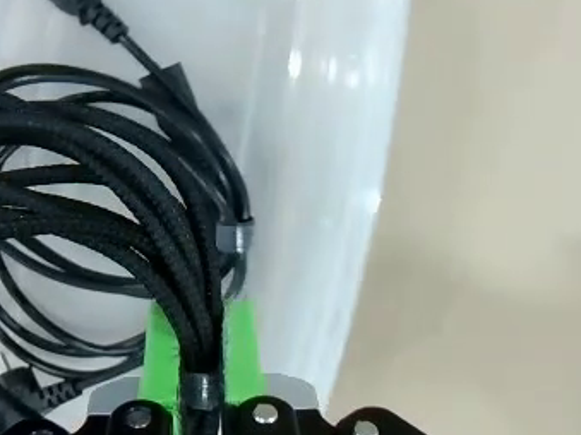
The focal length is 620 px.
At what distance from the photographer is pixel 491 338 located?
0.40 m

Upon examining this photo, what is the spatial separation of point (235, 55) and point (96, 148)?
214 millimetres

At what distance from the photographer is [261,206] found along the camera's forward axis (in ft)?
1.16

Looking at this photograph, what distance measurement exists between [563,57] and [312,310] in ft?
0.80

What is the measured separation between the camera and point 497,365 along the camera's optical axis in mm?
403

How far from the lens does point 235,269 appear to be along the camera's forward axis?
1.000 ft

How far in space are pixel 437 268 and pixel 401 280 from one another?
0.03 m

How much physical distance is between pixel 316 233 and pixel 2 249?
0.17 metres

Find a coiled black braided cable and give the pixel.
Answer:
(179, 264)

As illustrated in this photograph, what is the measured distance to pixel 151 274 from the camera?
13.4cm

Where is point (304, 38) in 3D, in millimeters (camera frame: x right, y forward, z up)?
(9, 334, 98)

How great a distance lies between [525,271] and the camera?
39.3 cm

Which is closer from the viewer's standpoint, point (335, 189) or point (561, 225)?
point (335, 189)

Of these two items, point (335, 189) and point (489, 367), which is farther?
point (489, 367)

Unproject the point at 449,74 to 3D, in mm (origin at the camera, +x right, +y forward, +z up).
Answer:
(98, 361, 85)

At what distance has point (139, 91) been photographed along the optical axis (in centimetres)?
29.5

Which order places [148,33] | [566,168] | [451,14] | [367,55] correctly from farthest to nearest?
1. [566,168]
2. [451,14]
3. [148,33]
4. [367,55]

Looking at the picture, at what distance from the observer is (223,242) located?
0.29 m
